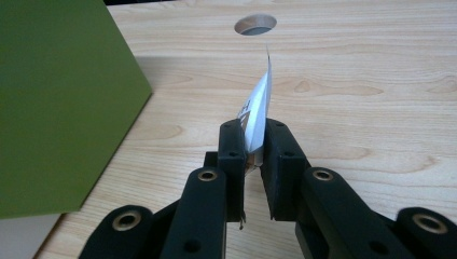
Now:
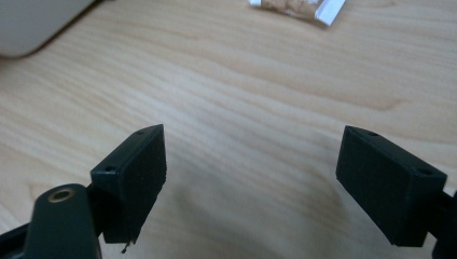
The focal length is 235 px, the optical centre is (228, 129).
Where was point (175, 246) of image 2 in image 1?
out of view
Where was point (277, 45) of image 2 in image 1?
out of view
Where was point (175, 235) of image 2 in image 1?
out of view
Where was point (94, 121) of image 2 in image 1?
out of view
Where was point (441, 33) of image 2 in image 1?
out of view
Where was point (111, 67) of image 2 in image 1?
out of view
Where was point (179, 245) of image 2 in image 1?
out of view
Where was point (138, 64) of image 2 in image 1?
out of view
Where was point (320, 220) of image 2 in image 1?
out of view
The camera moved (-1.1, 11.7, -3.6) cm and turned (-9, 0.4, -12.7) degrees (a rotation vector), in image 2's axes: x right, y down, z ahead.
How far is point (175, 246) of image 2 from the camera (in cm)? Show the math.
Match in image 1: out of view, so can't triangulate
Depth ≈ 9.7 cm
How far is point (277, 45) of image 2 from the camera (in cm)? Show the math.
Match in image 1: out of view, so can't triangulate
Depth ≈ 15.7 cm
